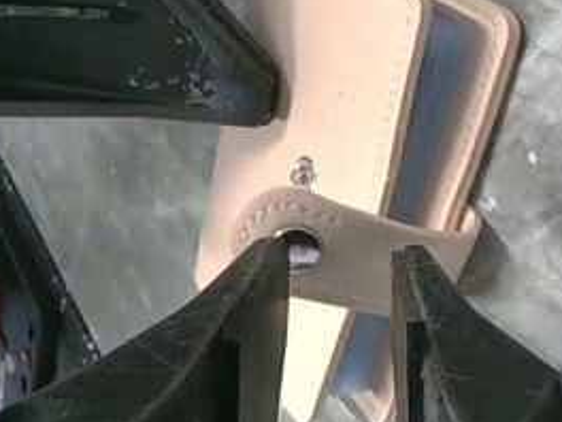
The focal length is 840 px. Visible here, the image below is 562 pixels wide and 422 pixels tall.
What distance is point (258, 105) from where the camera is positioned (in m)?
0.193

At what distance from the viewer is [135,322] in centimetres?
33.4

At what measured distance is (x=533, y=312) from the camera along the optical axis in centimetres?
16.3

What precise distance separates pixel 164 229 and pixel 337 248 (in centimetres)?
15.4

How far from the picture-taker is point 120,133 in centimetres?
32.2

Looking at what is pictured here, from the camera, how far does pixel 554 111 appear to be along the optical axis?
0.152 meters

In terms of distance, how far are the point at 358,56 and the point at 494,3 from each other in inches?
1.16

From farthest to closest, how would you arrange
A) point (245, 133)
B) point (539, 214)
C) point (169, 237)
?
point (169, 237) > point (245, 133) > point (539, 214)

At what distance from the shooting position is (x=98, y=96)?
0.641 feet

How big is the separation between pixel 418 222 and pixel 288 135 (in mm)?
40

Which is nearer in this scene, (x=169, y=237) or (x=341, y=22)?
(x=341, y=22)

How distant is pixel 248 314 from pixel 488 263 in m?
0.078

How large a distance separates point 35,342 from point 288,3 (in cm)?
26.5

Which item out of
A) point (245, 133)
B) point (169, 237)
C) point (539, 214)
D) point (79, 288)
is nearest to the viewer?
point (539, 214)

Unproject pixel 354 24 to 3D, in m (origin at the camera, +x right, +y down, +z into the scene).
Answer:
(0.015, -0.038, 0.169)

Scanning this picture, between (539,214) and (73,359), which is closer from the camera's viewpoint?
(539,214)

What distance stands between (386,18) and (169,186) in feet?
0.486

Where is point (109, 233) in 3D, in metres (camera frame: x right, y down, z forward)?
(-0.067, 0.008, 0.344)

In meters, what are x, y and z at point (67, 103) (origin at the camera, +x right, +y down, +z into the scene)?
(-0.048, -0.024, 0.193)

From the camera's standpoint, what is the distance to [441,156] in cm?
17.0

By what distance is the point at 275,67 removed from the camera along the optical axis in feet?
0.649

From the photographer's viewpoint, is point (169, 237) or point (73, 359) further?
point (73, 359)

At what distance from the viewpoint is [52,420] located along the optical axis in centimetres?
7.5
